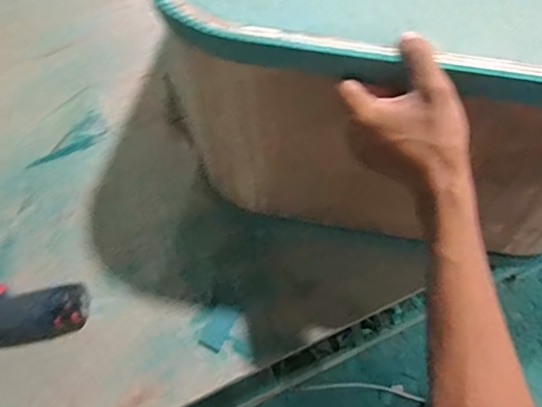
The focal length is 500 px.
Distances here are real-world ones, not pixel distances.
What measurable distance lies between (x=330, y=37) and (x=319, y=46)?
0.017 metres

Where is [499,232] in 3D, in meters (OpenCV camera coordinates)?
(0.287, 0.035, 0.620)

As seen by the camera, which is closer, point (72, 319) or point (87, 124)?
point (72, 319)

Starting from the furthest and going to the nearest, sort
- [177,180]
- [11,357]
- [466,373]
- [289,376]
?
[289,376] → [177,180] → [11,357] → [466,373]

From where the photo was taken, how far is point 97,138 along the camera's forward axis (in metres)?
0.814

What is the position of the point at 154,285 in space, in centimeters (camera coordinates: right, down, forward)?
(-15.1, 10.3, 70.0)

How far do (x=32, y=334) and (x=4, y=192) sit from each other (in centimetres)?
22.4

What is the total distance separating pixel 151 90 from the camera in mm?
828

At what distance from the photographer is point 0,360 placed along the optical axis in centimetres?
67.9

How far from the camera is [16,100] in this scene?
86.2 centimetres

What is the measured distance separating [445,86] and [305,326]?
405 millimetres

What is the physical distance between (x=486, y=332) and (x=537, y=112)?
0.188 meters

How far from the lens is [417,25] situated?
414 millimetres

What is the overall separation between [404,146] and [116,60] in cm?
63.1

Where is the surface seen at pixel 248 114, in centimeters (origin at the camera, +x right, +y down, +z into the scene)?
(-2.2, -9.4, 51.1)

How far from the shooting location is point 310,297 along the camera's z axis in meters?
0.694

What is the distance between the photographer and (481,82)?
15.21 inches

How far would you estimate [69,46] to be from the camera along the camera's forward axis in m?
0.869

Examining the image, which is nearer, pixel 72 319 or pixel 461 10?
pixel 461 10

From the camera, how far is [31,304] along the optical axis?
25.42 inches

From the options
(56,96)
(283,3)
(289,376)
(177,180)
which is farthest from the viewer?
(289,376)

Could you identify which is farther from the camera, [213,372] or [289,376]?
[289,376]

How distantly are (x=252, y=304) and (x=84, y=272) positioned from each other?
230mm
